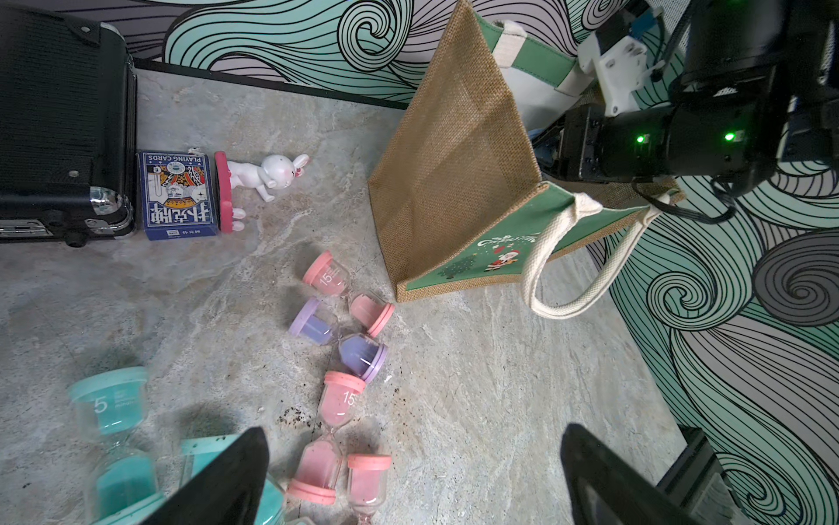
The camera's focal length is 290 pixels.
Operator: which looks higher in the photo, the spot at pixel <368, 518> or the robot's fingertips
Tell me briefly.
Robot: In the photo, the robot's fingertips appear higher than the spot at pixel <368, 518>.
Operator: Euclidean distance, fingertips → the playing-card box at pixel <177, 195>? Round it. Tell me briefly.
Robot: Something like 0.34 m.
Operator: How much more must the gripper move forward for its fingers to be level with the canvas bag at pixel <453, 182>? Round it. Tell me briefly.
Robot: Roughly 0.22 m ahead of the tips.
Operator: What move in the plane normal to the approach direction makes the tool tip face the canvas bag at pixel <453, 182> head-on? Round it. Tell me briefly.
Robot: Shift 0.04 m to the right and 0.03 m up.
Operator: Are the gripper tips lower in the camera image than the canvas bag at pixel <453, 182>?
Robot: Yes.
